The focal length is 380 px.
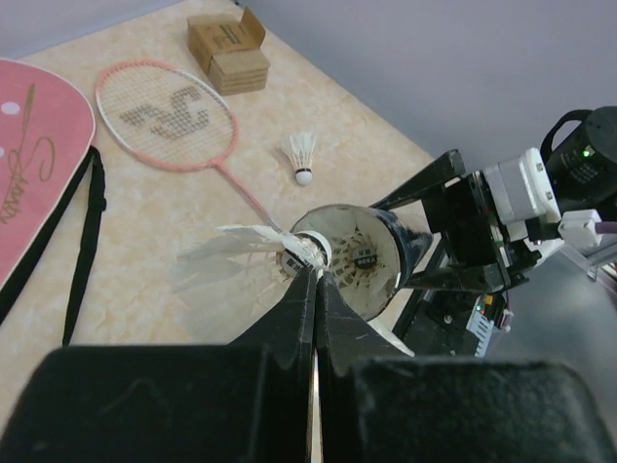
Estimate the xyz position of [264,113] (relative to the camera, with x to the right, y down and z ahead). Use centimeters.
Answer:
(-8.1, -21.8, 70.4)

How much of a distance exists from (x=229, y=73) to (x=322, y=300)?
63.5 cm

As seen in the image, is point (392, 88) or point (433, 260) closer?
point (433, 260)

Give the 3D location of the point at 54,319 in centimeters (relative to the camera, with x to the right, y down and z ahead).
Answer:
(-28.8, 9.9, 43.0)

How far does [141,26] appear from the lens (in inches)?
27.76

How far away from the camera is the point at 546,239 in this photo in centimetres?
23.9

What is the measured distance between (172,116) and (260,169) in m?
0.167

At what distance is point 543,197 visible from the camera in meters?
0.236

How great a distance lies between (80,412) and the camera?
0.103 feet

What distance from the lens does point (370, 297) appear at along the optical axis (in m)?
0.193

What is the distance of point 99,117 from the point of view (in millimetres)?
576

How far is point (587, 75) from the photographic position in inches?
24.33

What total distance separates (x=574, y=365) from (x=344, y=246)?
67.0cm

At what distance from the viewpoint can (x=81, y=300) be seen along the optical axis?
446mm

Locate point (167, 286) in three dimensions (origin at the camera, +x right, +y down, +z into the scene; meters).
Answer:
(-0.182, 0.070, 0.491)

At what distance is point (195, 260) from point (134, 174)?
0.435 m

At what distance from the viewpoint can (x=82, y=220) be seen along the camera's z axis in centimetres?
49.3

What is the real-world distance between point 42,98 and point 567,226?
64.0 centimetres

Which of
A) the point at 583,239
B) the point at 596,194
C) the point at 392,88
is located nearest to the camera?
the point at 583,239

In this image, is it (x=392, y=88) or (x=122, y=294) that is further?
(x=392, y=88)

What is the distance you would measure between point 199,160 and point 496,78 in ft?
1.826

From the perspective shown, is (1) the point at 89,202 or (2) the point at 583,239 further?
(1) the point at 89,202

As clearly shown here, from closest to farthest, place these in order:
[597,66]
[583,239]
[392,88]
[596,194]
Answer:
[583,239] < [596,194] < [597,66] < [392,88]
